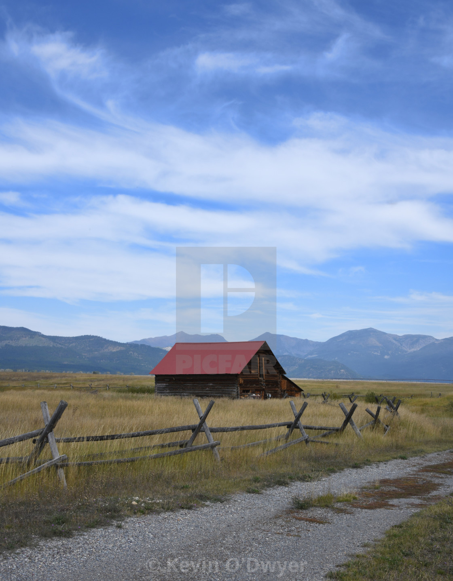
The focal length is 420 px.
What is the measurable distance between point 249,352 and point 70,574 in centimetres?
3301

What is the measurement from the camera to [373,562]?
16.5 feet

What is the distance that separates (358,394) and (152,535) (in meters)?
51.6

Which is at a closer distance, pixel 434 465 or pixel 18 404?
pixel 434 465

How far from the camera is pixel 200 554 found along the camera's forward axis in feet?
17.3

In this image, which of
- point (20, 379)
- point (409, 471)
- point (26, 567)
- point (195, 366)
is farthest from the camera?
point (20, 379)

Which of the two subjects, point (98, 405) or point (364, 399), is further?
point (364, 399)

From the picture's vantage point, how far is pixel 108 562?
4988mm

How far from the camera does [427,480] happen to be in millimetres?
10219

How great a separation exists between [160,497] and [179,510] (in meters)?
0.67

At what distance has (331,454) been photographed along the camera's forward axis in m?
12.3

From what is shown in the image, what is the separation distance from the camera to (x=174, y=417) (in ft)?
49.4

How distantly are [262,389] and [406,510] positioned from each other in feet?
100

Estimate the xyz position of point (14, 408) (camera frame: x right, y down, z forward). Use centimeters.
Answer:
(-990, 551, 1981)

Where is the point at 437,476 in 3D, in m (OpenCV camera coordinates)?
(5.30, 4.70, 10.66)

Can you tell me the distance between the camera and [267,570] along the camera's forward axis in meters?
4.87

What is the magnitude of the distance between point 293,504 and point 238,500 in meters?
1.00

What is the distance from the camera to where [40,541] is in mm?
5438

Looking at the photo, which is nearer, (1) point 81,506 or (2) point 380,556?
(2) point 380,556

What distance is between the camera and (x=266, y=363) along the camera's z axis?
39.1 meters

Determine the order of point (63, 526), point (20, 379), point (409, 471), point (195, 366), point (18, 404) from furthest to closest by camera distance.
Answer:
point (20, 379) > point (195, 366) > point (18, 404) > point (409, 471) > point (63, 526)

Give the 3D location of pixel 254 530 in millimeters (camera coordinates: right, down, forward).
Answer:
(413, 3537, 6230)

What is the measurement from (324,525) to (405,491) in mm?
3432
